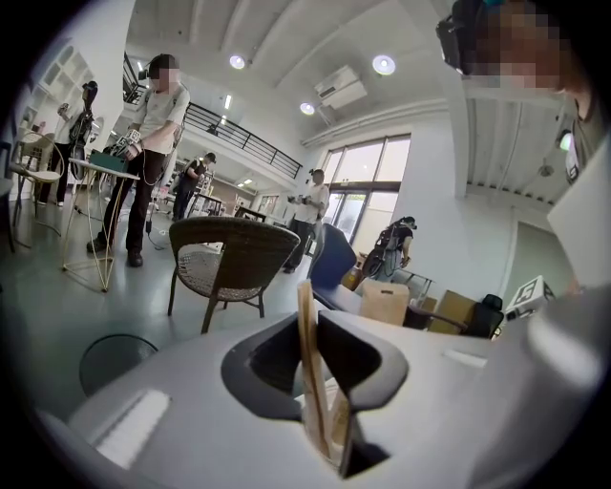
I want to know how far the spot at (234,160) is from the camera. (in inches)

Close to 168.0 inches.

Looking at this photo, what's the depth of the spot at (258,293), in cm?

59.0 centimetres.

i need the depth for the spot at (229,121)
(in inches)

143.8 inches, roughly.

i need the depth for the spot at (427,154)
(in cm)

Somewhere near 230.5 centimetres.

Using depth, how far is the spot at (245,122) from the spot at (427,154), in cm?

I get 554.8 centimetres.

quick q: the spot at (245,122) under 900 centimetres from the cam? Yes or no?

Yes.

